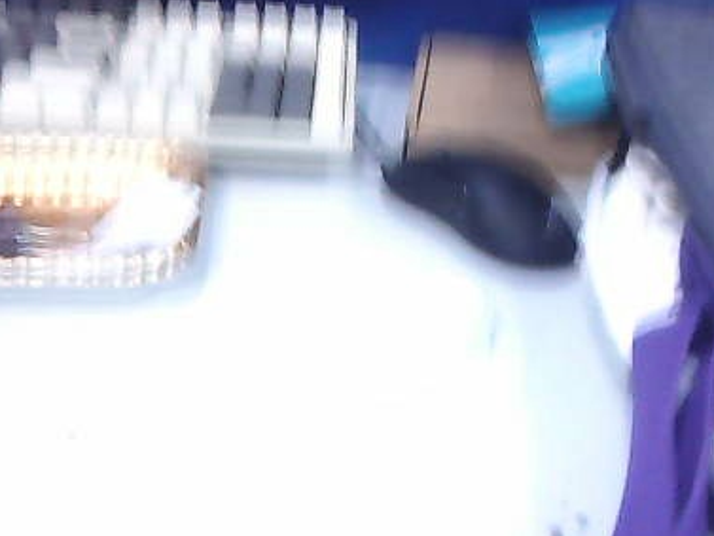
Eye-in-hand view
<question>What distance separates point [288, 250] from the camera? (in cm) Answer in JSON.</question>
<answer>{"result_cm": 43.5}</answer>
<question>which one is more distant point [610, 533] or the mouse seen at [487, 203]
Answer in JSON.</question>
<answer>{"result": "mouse seen at [487, 203]"}</answer>
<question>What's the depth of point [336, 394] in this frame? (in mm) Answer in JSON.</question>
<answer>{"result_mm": 342}</answer>
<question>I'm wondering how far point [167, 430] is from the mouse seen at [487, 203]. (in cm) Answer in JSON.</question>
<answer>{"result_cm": 20.3}</answer>
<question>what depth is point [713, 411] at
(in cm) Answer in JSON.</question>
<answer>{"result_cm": 26.1}</answer>
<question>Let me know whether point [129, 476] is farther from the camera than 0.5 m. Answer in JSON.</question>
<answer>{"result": false}</answer>
